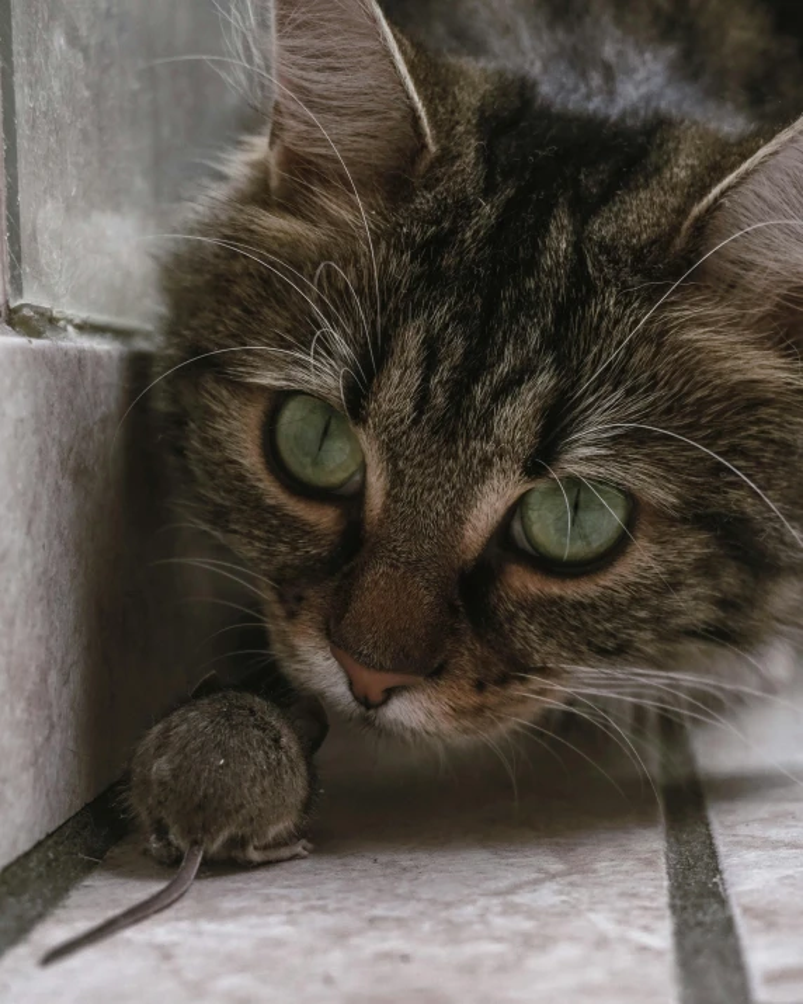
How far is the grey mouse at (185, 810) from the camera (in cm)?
21.8
